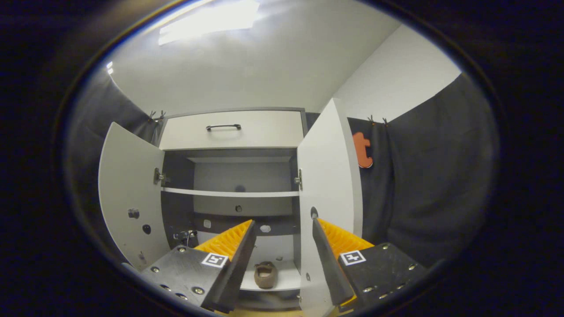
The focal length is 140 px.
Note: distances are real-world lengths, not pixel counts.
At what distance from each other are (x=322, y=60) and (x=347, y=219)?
192.2 cm

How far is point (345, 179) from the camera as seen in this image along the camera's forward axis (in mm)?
165

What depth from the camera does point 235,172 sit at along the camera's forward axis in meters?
0.656

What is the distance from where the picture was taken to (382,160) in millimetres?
796

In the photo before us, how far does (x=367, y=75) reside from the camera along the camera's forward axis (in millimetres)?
1169

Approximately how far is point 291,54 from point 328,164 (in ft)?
5.686

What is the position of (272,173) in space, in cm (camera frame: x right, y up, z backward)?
(-4.7, -6.4, -67.7)

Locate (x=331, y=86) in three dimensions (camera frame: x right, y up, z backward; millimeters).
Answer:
(740, 1287, -1780)

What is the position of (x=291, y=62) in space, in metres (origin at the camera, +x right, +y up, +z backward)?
(0.101, 1.378, -1.326)

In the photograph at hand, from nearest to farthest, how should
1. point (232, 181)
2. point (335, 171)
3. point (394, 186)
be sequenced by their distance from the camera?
point (335, 171) < point (232, 181) < point (394, 186)

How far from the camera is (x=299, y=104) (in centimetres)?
225.0

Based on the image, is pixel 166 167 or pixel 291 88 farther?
pixel 291 88

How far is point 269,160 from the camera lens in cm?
59.2

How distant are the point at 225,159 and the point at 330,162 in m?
0.475

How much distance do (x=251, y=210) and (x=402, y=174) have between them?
97.3cm

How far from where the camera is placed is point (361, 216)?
0.458ft

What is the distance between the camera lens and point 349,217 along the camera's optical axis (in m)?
0.148

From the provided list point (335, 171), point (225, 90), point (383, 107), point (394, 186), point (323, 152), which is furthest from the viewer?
point (225, 90)

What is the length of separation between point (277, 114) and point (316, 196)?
1.070ft

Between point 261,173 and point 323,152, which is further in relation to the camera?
point 261,173

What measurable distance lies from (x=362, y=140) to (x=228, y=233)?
96.6 cm

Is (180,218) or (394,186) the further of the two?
(394,186)

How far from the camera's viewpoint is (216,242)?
87mm
